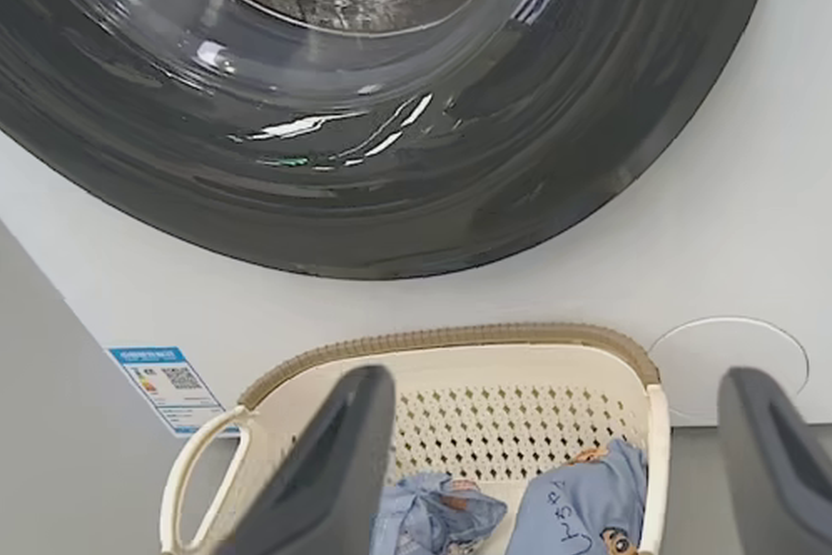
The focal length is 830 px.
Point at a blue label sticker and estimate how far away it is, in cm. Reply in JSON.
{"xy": [162, 373], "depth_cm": 63.1}
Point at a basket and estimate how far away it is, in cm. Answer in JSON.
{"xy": [518, 395], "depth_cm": 55.8}
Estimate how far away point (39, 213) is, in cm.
54.2
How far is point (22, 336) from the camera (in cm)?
90.6
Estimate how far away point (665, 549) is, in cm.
53.5
